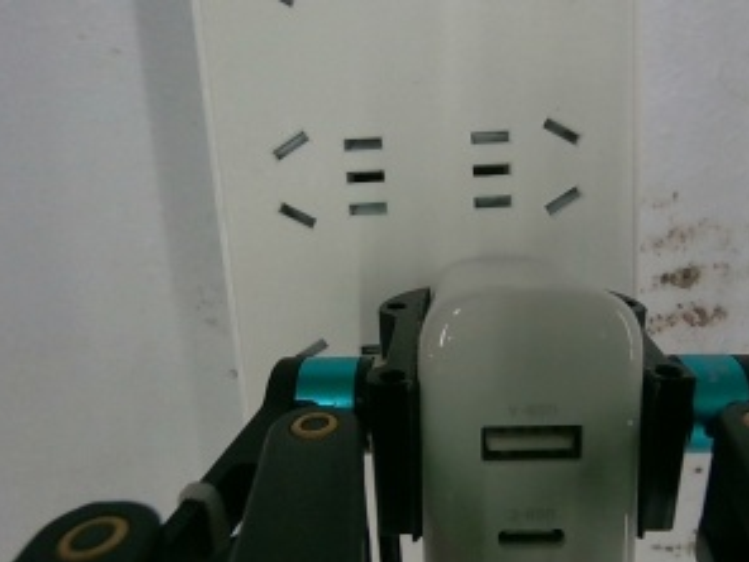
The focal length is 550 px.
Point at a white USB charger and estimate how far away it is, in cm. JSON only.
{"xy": [530, 436], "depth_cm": 7.7}
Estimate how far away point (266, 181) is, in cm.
10.9
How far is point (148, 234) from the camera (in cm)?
13.8
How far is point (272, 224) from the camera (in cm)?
11.0
